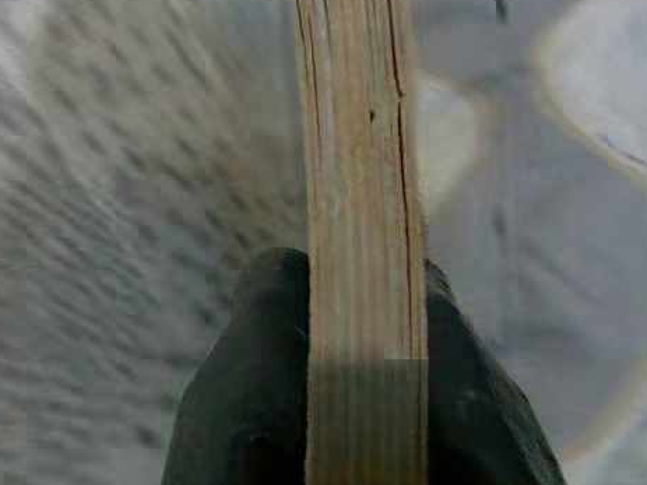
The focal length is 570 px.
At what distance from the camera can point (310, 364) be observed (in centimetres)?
6.0

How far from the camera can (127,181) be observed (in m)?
0.18

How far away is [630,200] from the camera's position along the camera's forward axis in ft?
0.86

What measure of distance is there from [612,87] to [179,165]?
215mm

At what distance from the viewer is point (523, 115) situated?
30.7 centimetres

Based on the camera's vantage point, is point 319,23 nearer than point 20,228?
Yes

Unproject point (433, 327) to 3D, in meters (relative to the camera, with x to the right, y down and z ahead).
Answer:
(0.013, 0.010, 0.070)

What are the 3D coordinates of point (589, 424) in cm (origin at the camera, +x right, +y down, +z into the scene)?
(10.4, 7.1, 22.6)

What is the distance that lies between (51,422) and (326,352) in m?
0.11

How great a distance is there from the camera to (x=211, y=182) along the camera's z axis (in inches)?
8.36

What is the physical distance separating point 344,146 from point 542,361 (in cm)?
21.1

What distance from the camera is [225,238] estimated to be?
20.5 cm

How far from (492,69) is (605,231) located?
122 millimetres

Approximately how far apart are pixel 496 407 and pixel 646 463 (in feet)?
0.62

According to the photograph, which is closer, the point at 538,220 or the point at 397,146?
the point at 397,146

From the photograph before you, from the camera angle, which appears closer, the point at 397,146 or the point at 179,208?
the point at 397,146

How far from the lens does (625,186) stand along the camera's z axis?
265 millimetres

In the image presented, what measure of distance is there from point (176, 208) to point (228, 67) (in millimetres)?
87

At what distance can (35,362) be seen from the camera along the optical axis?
142 millimetres

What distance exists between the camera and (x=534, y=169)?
0.29m

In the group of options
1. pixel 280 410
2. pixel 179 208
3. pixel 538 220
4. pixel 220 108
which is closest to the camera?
pixel 280 410

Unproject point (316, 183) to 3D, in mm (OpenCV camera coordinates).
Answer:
(-1, -7, 66)

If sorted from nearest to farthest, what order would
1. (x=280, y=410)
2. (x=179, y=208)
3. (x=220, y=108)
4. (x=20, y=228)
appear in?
(x=280, y=410) → (x=20, y=228) → (x=179, y=208) → (x=220, y=108)
